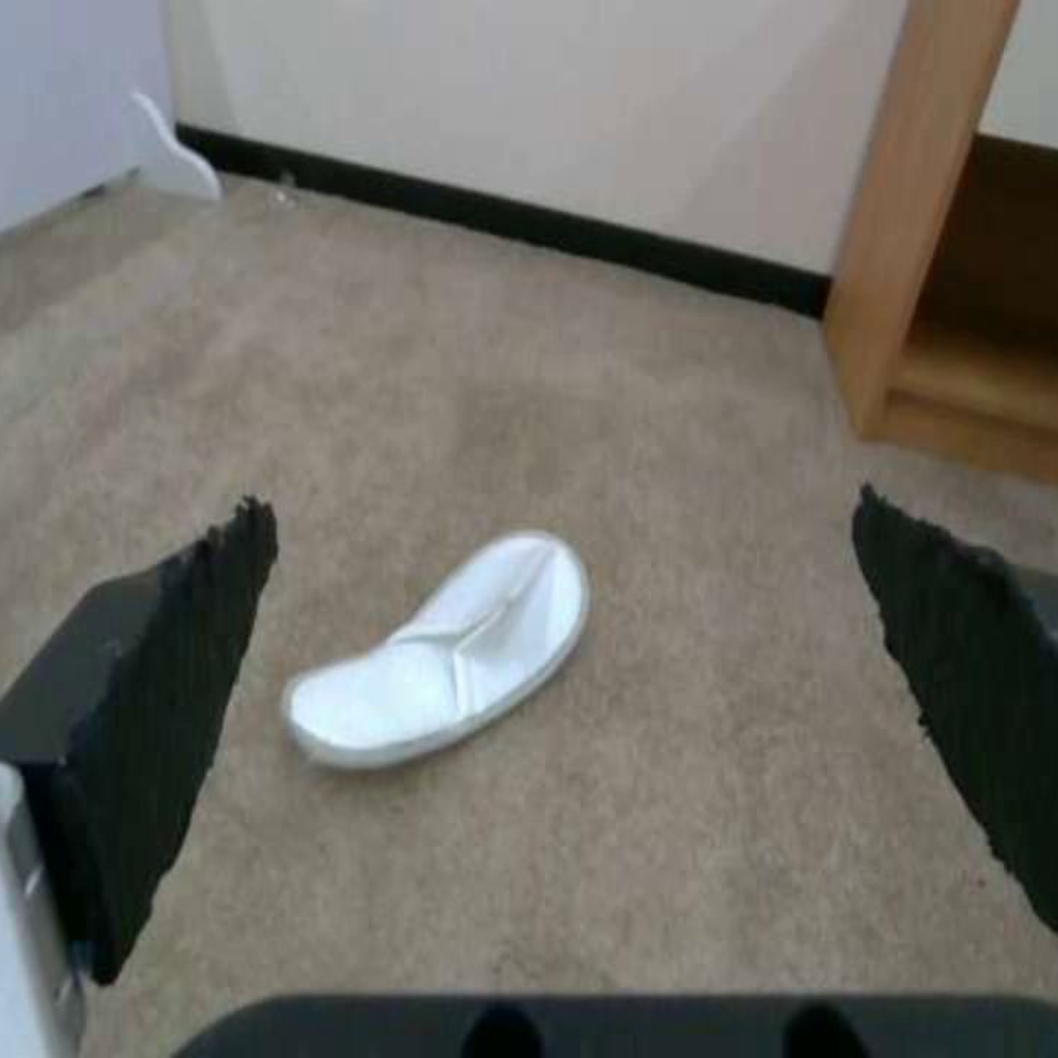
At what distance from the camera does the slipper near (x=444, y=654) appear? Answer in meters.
0.524 m
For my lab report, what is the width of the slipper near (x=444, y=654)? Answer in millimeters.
92 mm
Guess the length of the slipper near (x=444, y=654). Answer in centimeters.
25.1 cm
